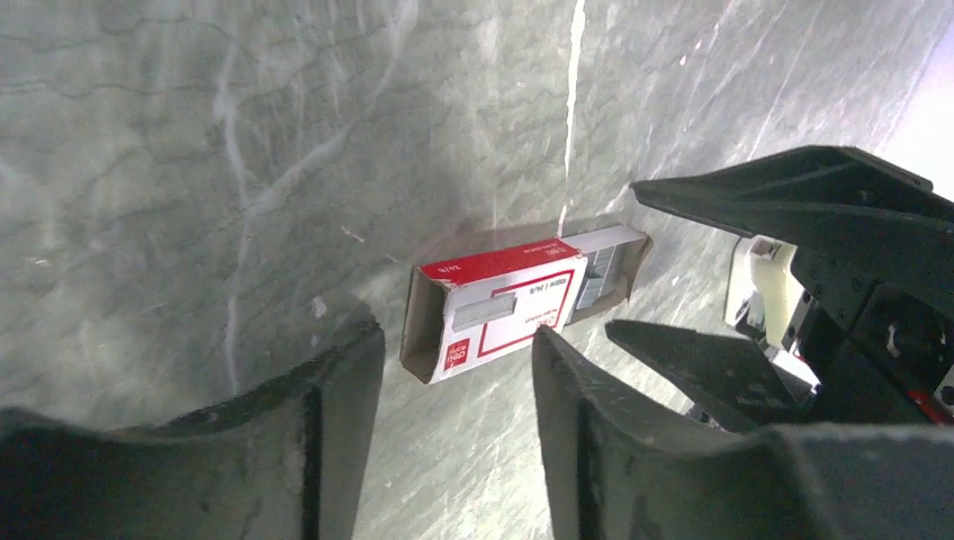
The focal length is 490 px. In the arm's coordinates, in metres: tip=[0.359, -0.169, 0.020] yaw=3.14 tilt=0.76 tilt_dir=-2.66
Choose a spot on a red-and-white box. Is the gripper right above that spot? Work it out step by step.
Red-and-white box: at (485, 295)
Going straight down, the gripper lands at: (453, 327)
Error right in the picture: about 0.013 m
Error up in the picture: about 0.007 m
Picture right, in the arm's axes = (cos(yaw), sin(yaw)) = (cos(3.14), sin(3.14)) = (-1.000, 0.002)
Picture up, in the arm's axes = (-sin(yaw), cos(yaw)) = (-0.002, -1.000)
Move = error right * picture right + error up * picture up = 0.013 * (-1.000, 0.002) + 0.007 * (-0.002, -1.000) = (-0.013, -0.007) m
Target = tip + move = (0.359, -0.169) + (-0.013, -0.007) = (0.346, -0.176) m
Length of the move = sqrt((-0.013)^2 + (-0.007)^2) = 0.015 m
Lined up (within 0.02 m)? 0.015 < 0.02, so yes
